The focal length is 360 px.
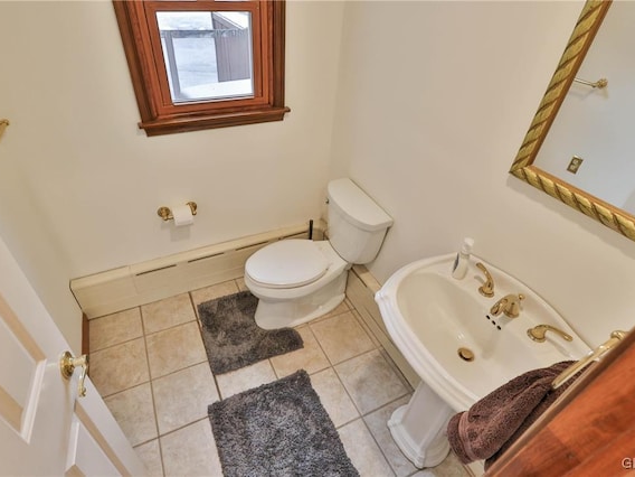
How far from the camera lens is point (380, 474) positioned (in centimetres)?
148

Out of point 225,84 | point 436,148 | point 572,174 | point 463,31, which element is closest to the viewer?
point 572,174

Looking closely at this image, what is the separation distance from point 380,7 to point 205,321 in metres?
1.73

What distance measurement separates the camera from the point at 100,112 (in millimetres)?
1493

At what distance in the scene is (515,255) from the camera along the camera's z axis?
3.95ft

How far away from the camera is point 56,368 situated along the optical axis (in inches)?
29.5

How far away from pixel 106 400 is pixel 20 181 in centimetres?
101

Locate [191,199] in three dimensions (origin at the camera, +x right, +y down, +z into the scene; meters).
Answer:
(-0.67, -0.21, 1.91)

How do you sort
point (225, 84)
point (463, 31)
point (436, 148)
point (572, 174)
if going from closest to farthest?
point (572, 174) < point (463, 31) < point (436, 148) < point (225, 84)

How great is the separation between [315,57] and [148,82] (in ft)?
2.56

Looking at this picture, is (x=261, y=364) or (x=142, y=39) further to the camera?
(x=261, y=364)

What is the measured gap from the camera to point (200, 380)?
1738mm

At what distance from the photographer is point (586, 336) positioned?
3.49 feet

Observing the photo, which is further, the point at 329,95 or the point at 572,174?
the point at 329,95

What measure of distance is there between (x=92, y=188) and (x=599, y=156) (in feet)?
6.21

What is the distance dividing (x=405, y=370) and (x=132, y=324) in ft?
4.82

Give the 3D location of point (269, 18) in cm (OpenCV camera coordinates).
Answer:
(-21, -96, 159)

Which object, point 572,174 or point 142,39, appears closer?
point 572,174

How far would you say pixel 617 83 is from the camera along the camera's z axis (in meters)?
0.87

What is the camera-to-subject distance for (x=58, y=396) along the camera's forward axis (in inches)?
28.8

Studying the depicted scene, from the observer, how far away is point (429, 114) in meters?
1.38

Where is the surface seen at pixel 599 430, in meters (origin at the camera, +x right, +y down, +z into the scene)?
(0.30, 0.20, 0.39)

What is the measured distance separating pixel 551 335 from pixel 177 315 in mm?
1768
